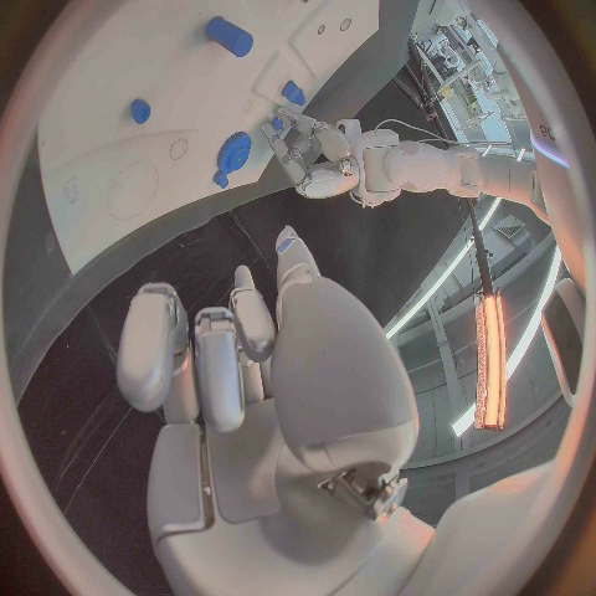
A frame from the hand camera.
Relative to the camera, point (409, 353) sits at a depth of 2590 mm.
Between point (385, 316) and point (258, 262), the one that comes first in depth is point (258, 262).
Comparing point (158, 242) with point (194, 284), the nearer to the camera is point (158, 242).
